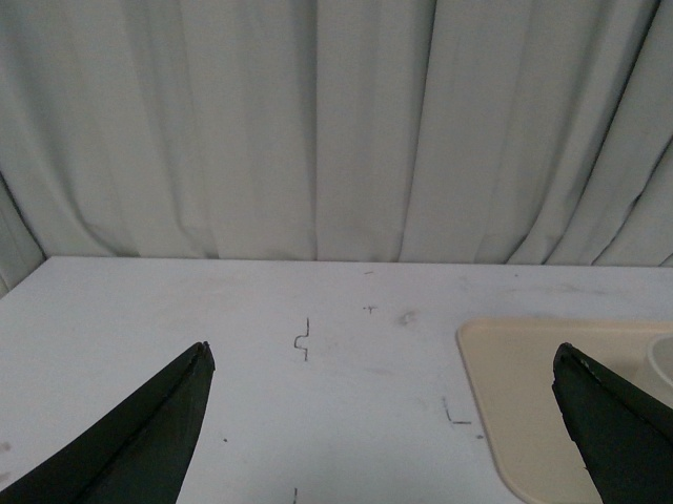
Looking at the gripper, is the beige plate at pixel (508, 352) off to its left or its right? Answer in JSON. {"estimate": "right"}
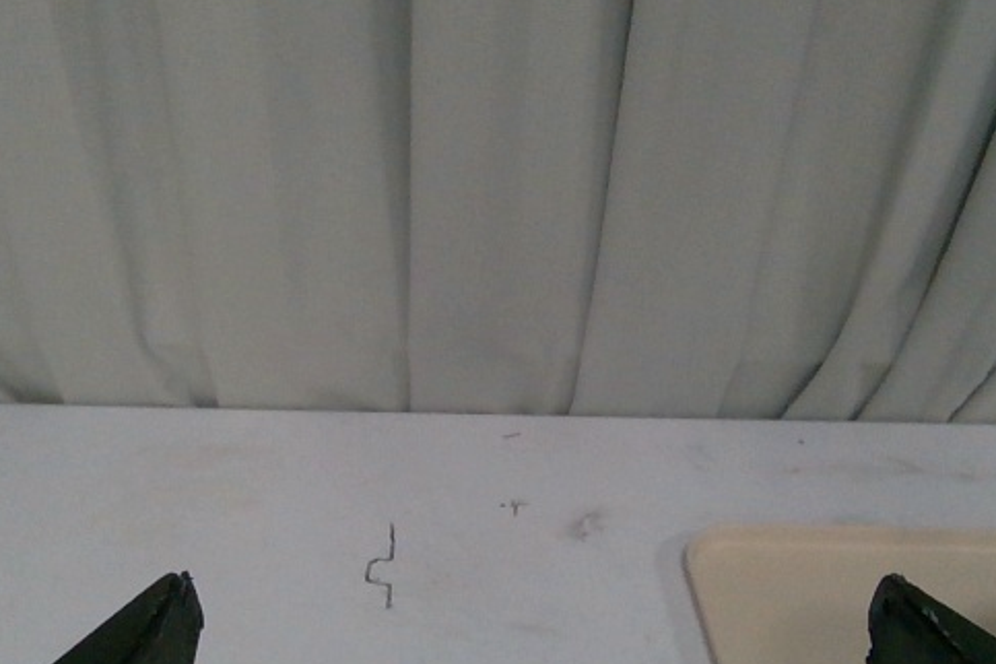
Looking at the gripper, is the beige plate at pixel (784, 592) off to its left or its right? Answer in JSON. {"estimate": "right"}
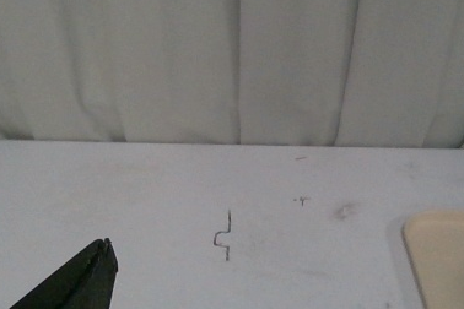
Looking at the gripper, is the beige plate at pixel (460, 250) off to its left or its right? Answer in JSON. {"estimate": "right"}
